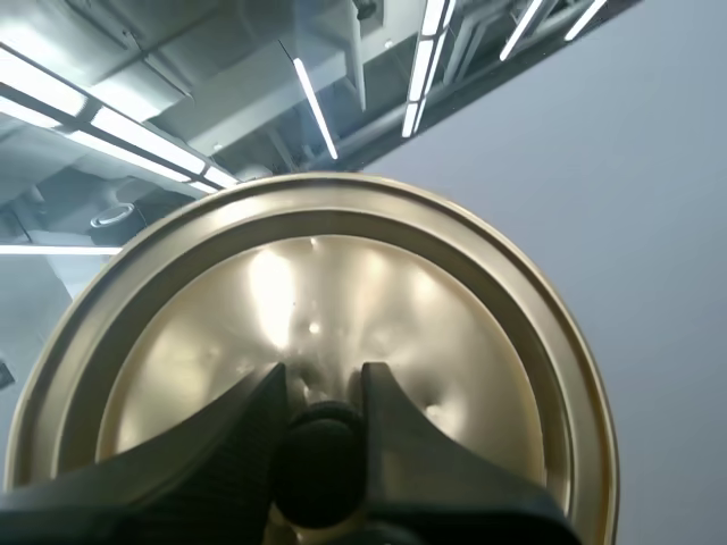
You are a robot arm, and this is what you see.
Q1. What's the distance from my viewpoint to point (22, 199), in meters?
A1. 1.998 meters

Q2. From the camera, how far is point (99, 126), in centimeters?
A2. 147.6 centimeters

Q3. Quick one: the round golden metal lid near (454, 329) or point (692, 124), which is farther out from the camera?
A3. point (692, 124)

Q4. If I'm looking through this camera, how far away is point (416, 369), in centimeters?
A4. 14.3 centimeters

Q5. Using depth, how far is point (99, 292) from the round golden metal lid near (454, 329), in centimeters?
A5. 11.5 centimeters

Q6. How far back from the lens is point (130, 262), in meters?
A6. 0.141 meters

